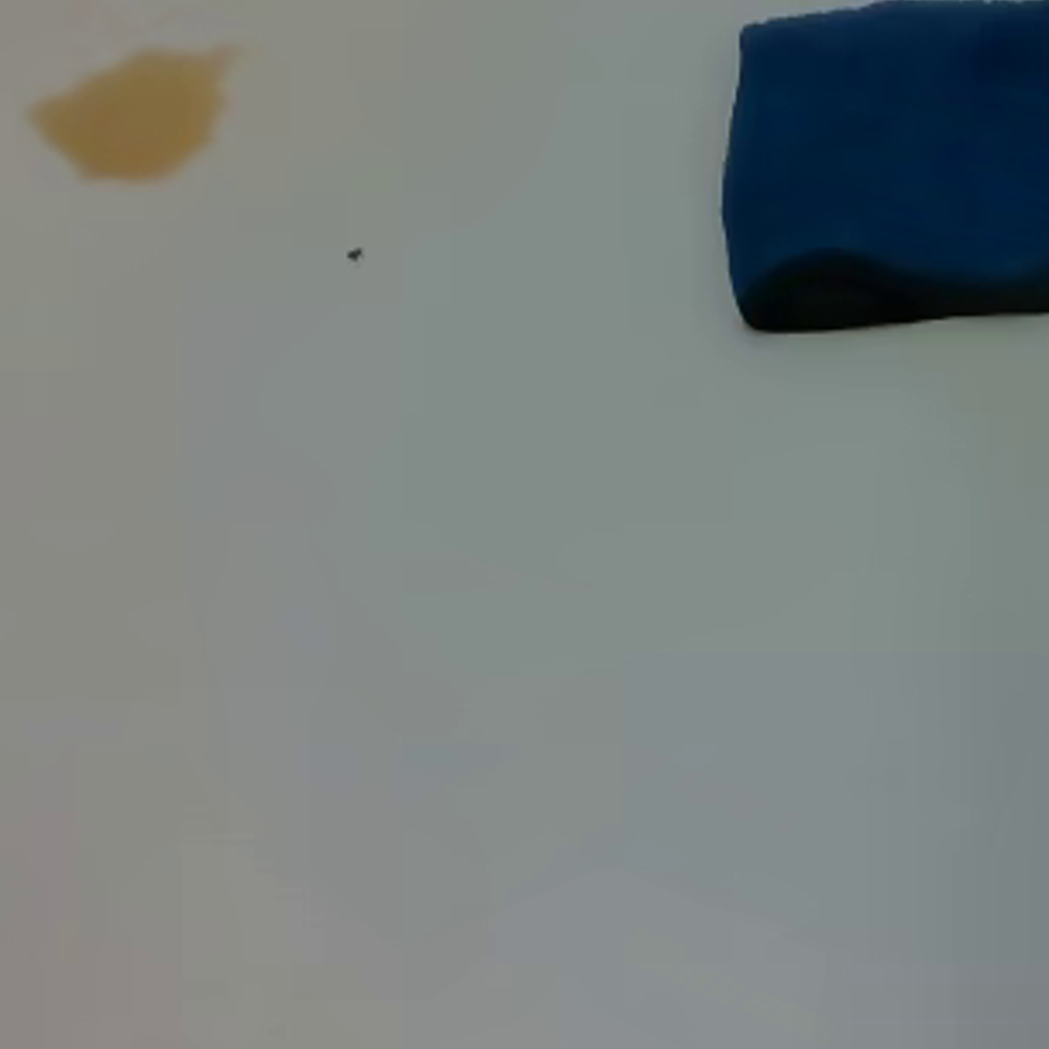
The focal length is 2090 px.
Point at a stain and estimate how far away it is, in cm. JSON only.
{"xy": [139, 108], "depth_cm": 63.5}
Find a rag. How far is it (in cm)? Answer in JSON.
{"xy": [930, 163], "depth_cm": 59.2}
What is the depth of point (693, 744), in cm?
51.8
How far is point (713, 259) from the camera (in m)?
0.595
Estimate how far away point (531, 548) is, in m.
0.549
